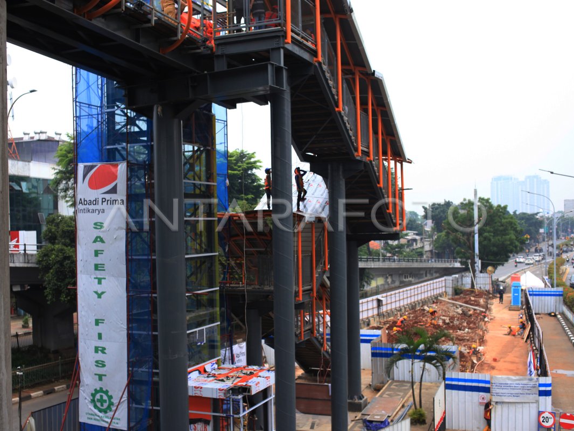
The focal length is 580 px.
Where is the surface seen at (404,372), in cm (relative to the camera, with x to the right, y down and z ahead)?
(499, 664, 2435)

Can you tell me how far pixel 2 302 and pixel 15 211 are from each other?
41973mm

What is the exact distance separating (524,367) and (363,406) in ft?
38.3

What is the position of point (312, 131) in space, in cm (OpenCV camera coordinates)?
(68, -226, 1545)

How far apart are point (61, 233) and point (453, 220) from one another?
5607cm

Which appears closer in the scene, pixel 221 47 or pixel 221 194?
pixel 221 47

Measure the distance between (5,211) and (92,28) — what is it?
398cm

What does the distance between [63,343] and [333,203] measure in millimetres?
24141

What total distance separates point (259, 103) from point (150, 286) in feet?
17.1

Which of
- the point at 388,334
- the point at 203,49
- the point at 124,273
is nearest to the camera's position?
the point at 203,49

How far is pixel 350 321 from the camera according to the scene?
2190 centimetres

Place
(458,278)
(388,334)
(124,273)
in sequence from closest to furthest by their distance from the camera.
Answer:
(124,273) → (388,334) → (458,278)

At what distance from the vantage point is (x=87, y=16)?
8.77m

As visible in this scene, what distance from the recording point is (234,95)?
11.6m

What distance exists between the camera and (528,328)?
37.1 m

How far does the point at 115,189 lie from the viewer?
46.8ft

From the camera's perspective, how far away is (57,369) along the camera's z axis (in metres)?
29.5

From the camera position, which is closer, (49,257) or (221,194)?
(221,194)

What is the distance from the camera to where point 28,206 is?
4535 cm

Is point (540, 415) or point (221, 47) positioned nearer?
point (221, 47)

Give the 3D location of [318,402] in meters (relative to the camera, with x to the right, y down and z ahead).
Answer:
(1.09, 6.55, 20.18)

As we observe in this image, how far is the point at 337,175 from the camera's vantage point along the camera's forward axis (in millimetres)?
16673

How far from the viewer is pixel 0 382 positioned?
231 inches
